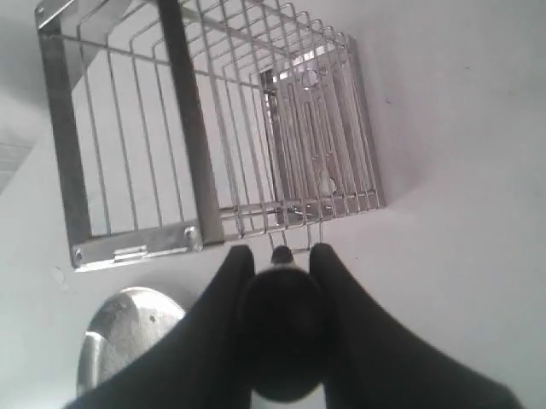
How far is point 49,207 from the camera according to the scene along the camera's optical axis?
662 millimetres

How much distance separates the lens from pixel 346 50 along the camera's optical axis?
1.280 ft

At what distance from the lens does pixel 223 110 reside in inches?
18.74

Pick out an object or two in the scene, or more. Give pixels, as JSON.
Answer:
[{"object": "holder", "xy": [214, 128]}]

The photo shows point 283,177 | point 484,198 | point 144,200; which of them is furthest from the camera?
point 144,200

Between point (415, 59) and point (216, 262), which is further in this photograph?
point (216, 262)

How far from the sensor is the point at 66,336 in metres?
0.583

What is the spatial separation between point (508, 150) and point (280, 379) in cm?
28.2

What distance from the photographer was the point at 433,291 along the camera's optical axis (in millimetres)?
324

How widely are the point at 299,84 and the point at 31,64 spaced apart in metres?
0.506

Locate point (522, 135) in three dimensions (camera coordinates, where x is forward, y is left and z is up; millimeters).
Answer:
(303, -179, 35)

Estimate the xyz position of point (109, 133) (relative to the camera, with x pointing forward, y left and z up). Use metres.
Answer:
(0.597, 0.230, 0.073)

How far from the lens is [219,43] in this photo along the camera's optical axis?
492mm

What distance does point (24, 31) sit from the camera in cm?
63.5

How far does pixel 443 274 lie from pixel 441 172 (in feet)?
0.258

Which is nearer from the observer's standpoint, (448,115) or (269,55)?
(448,115)

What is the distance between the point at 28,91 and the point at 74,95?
118mm

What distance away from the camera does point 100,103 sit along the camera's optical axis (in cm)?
62.2
